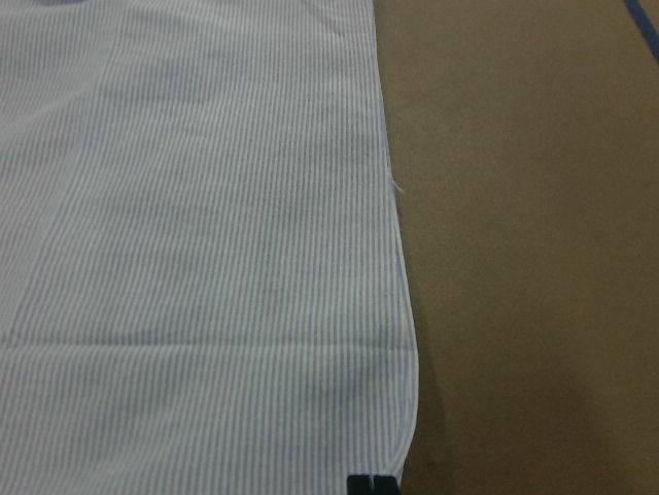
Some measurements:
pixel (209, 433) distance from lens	7 inches
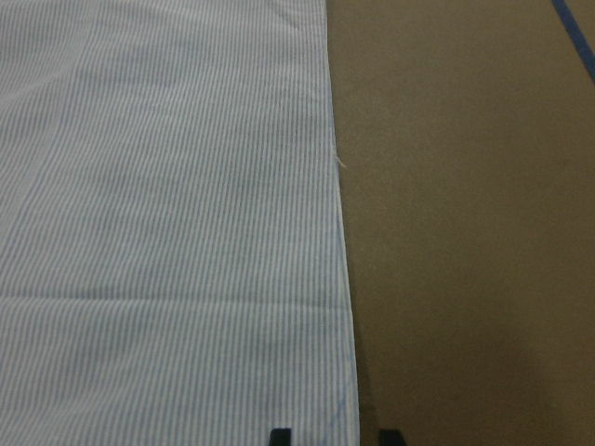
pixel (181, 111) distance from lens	9 inches
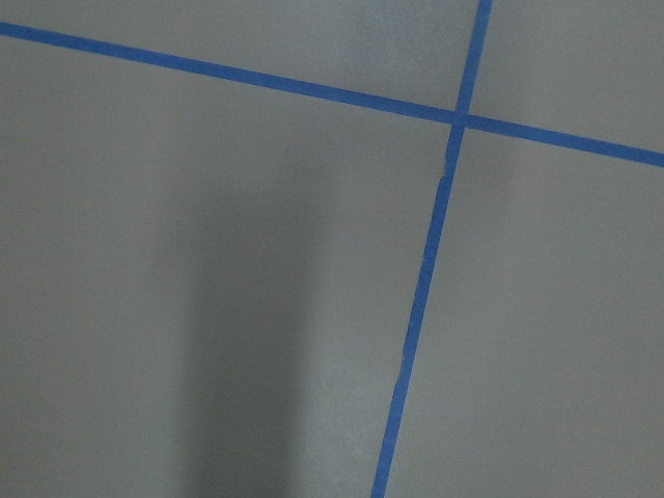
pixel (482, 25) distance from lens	14 inches
